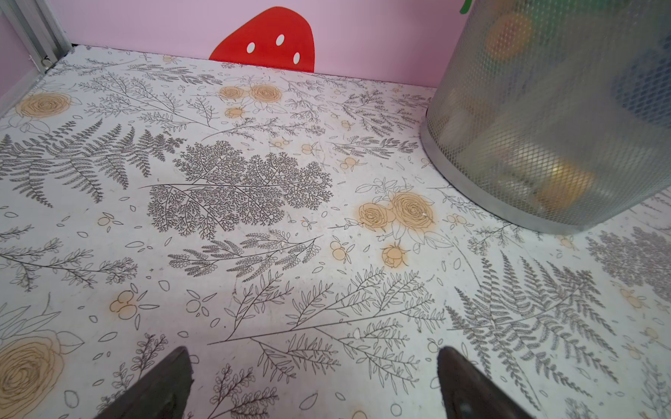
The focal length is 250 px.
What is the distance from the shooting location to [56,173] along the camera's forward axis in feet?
0.61

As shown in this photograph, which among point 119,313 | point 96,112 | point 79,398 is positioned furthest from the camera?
point 96,112

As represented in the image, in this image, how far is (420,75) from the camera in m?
0.44

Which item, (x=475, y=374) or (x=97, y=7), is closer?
(x=475, y=374)

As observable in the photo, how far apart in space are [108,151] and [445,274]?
0.998 ft

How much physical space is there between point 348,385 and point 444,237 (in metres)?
0.14

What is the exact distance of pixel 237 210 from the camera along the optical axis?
0.664 feet

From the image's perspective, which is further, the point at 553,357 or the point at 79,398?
the point at 553,357

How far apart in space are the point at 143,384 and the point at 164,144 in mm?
219

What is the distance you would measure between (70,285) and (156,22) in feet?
1.11

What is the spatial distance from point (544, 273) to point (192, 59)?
44.9cm

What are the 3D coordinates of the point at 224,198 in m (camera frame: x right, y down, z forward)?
(-0.094, -0.008, 0.206)

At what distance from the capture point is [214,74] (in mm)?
315

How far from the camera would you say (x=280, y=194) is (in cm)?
22.2

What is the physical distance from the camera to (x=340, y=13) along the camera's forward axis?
0.36 m

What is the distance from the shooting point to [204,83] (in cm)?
29.9

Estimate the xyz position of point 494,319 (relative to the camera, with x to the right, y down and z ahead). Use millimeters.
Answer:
(117, 76, 194)

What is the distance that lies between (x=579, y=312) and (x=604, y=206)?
0.280ft

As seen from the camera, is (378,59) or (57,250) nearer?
(57,250)

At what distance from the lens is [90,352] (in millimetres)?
127

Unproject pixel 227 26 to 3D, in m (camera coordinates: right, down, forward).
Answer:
(-0.151, -0.236, 0.345)

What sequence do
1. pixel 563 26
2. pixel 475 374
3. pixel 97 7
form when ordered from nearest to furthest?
pixel 475 374 → pixel 563 26 → pixel 97 7

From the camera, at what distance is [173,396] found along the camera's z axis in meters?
0.07
